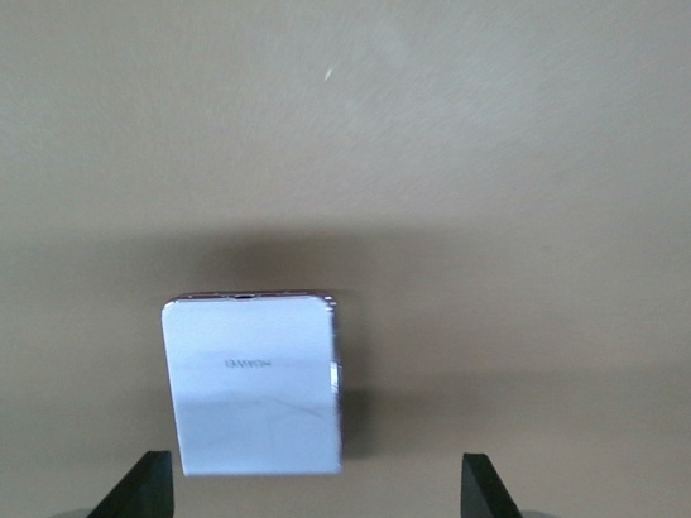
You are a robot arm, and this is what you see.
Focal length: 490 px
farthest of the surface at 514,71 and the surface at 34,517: surface at 34,517
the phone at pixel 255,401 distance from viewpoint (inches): 8.3
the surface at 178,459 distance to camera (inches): 9.3
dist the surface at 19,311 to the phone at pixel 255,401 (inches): 4.6
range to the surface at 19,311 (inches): 8.7
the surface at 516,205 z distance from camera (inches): 8.4
